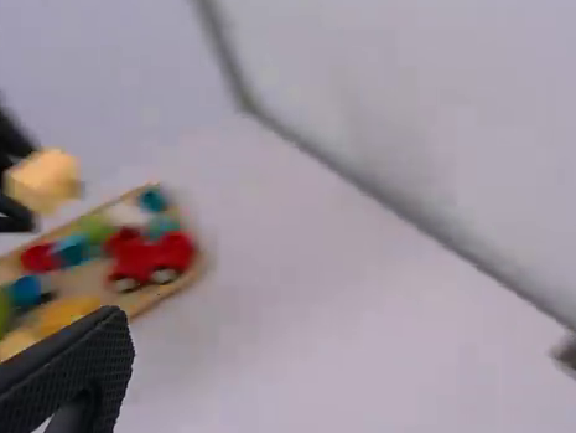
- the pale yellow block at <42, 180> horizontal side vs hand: Left.
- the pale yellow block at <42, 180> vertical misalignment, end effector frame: 3.0in down.
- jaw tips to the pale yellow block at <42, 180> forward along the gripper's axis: 7.6in.
